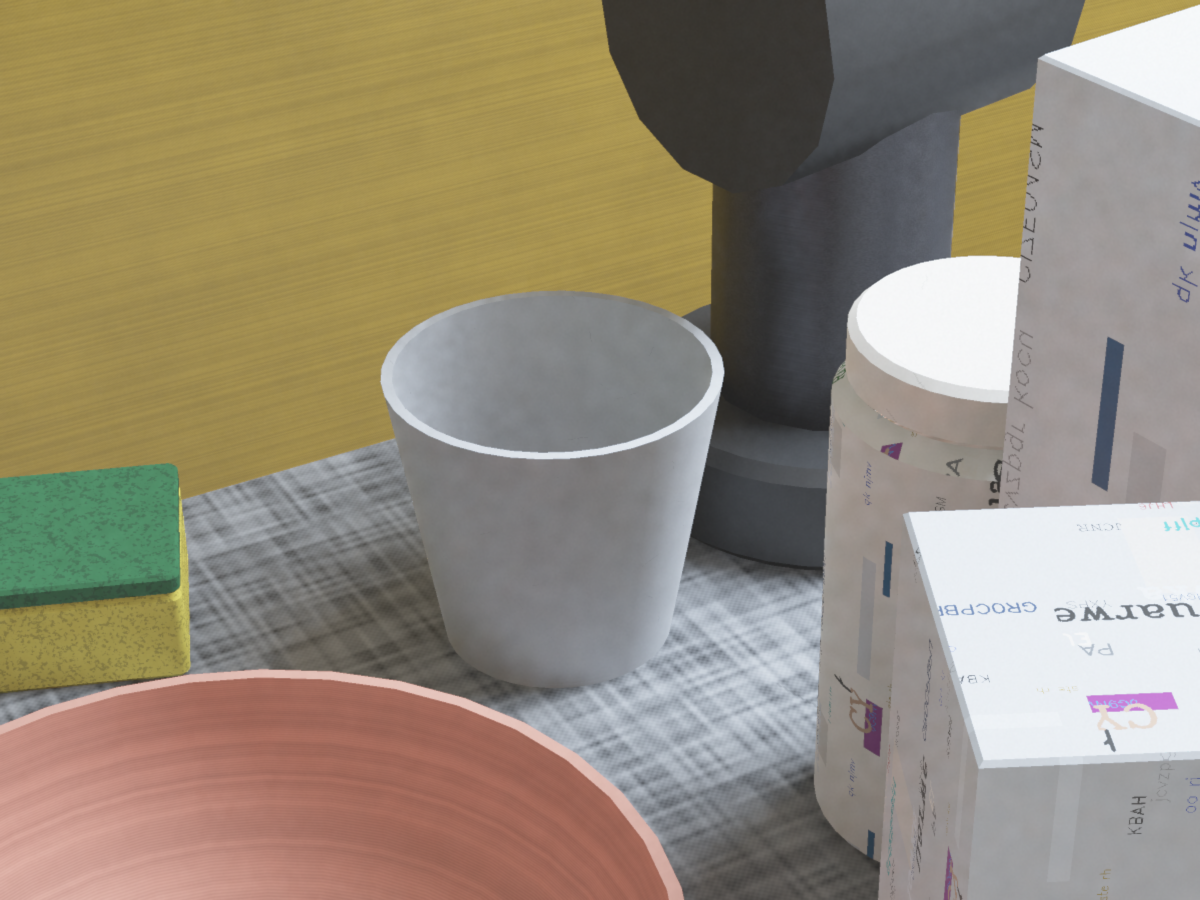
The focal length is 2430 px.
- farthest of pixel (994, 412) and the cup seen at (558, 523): the cup seen at (558, 523)
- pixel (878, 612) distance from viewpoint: 55.9 cm
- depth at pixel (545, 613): 64.7 cm
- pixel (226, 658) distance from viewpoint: 67.9 cm
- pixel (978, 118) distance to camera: 115.1 cm
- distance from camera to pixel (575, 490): 61.9 cm
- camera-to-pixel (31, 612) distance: 65.2 cm
